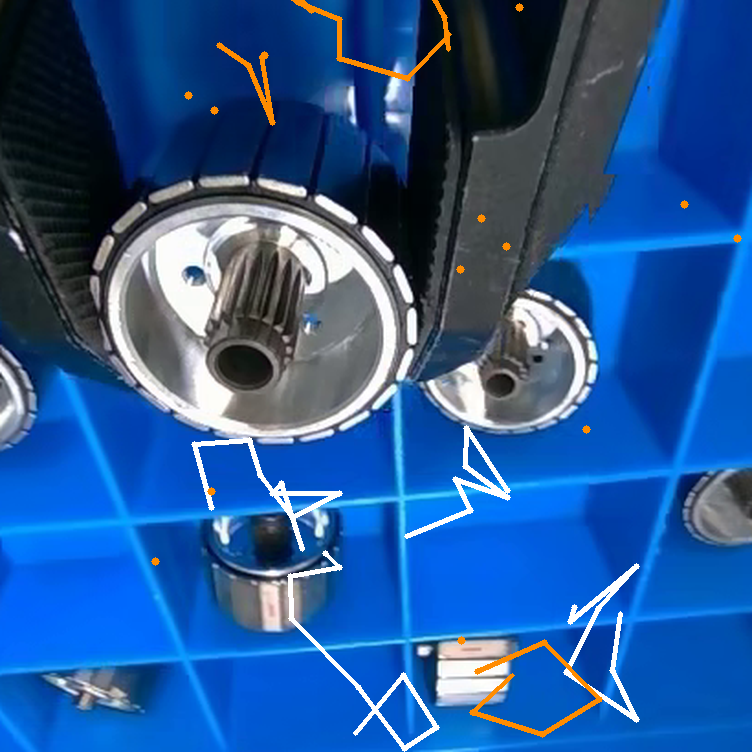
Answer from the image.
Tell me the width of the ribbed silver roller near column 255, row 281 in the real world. 32 millimeters.
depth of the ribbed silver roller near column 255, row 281 73 millimeters.
